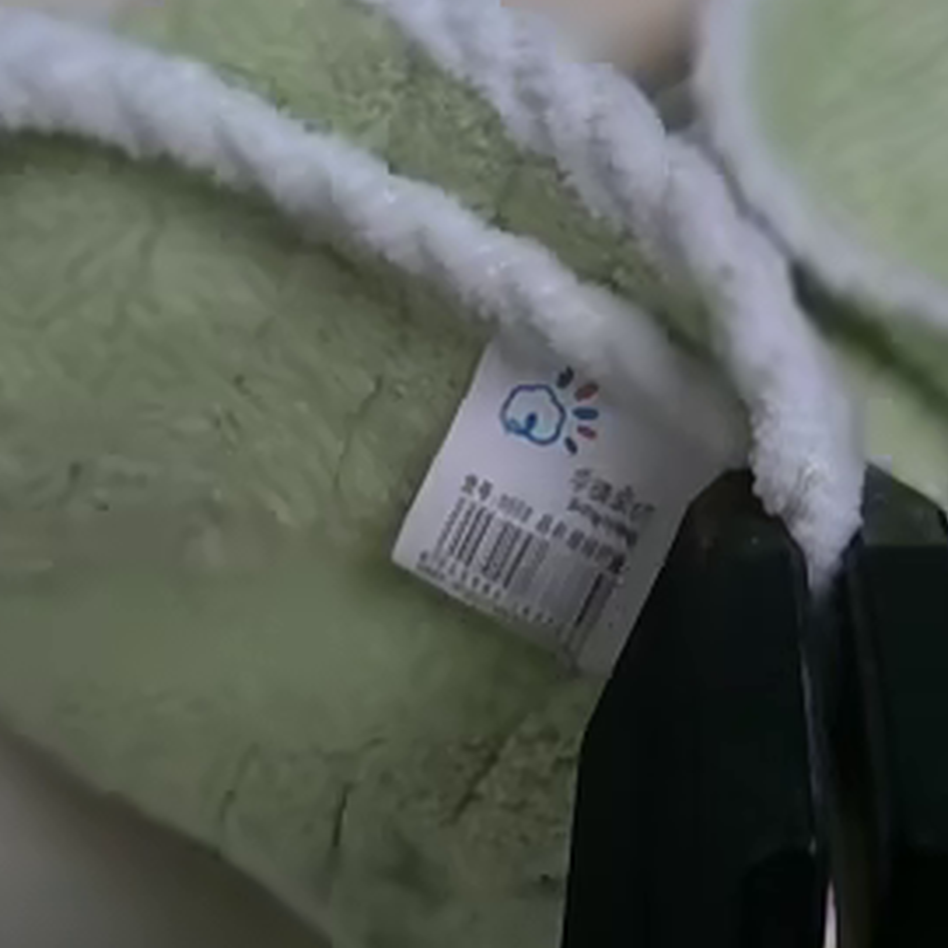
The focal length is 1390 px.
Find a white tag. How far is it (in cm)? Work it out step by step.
Location: (564, 505)
Edges: (494, 613), (619, 387)
Apparent size = √((619 - 494)² + (613 - 387)²) = 258 px
True size ≈ 2.4 cm
Depth = focal length · true size / apparent size = 1390 · 2.4 / 258 = 12.9 cm
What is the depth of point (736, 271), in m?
0.115
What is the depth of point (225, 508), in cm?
12.8
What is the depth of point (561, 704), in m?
0.128
